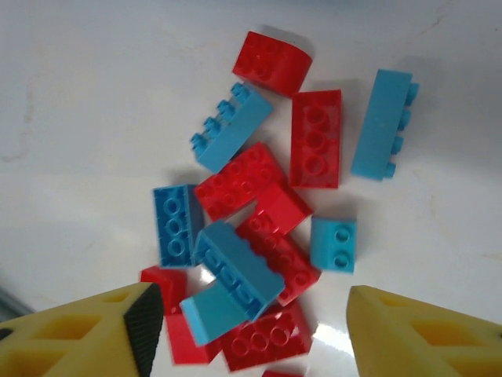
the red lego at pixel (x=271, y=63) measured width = 3.3 cm.
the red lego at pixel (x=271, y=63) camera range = 21.5 cm.
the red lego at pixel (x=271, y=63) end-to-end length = 5.0 cm.
